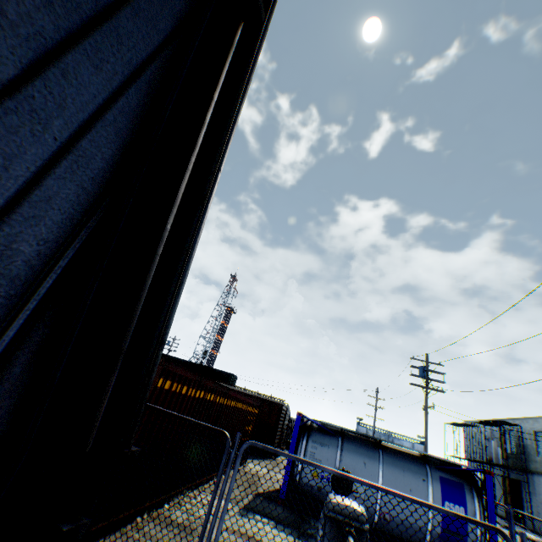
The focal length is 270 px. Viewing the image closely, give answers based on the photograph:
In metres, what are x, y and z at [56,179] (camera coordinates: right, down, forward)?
(-1.33, -0.56, 1.68)

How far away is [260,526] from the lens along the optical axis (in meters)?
7.21

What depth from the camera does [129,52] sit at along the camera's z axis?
2.01m

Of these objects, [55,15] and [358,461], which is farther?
[358,461]

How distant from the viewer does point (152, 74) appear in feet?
7.40

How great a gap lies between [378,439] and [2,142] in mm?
13514

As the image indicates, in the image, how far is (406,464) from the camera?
9961 millimetres

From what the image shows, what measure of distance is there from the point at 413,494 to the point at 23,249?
42.0 ft

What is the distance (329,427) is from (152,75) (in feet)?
41.3

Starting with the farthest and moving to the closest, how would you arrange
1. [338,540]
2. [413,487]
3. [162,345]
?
[413,487]
[338,540]
[162,345]

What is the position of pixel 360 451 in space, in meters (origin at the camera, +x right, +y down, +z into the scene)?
(3.40, 6.88, 10.31)

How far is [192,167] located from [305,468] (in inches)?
450

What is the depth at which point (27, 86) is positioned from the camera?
1459 millimetres

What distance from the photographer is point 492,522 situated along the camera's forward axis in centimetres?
877

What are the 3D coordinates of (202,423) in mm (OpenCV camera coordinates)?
(-1107, 2483, 4402)

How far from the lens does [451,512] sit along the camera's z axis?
3484mm

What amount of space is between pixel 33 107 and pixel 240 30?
282 cm

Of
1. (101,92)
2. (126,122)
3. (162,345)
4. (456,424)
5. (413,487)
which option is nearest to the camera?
(101,92)

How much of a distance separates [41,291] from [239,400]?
11.0 m

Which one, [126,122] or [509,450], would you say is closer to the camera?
[126,122]

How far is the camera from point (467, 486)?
30.9ft

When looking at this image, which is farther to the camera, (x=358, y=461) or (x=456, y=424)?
(x=456, y=424)

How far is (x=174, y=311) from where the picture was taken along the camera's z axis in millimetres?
2484
